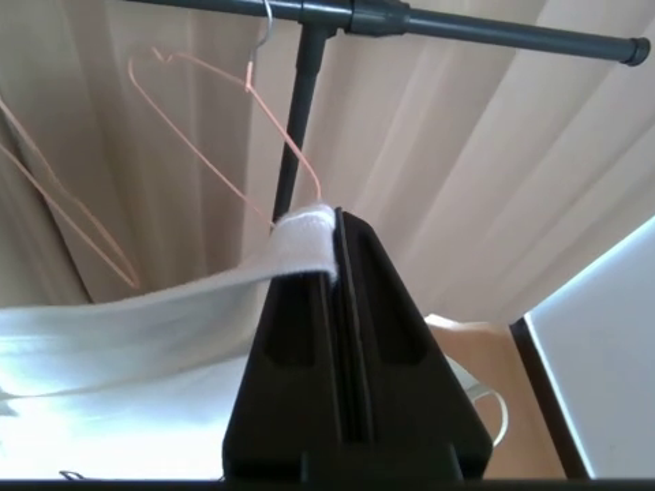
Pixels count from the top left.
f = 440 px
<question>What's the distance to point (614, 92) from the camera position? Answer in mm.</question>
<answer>783</answer>
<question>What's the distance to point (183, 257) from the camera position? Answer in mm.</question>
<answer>1060</answer>
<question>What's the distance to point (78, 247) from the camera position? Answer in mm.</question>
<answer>927</answer>
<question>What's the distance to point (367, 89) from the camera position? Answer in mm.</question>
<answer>736</answer>
